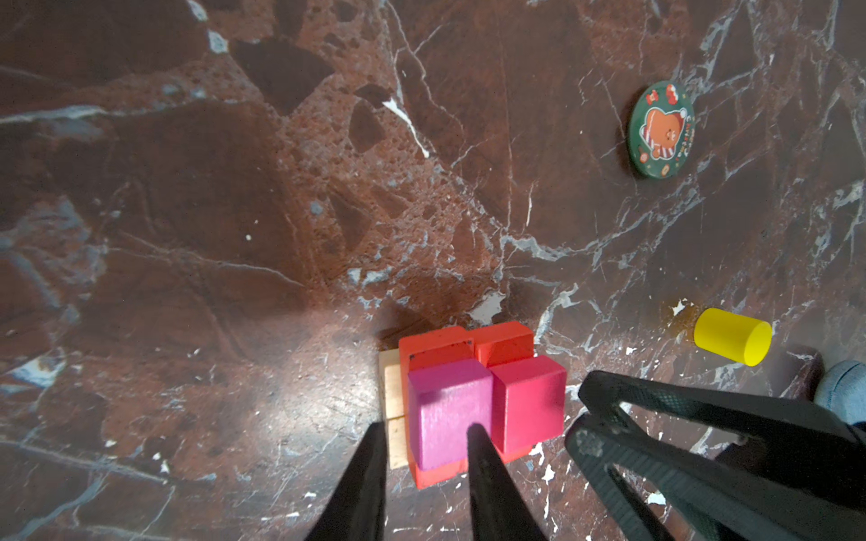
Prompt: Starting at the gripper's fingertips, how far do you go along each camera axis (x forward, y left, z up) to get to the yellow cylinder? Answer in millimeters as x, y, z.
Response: (113, -208, 8)

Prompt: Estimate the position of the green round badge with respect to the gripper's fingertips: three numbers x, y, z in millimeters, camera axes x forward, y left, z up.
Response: (76, -130, 124)

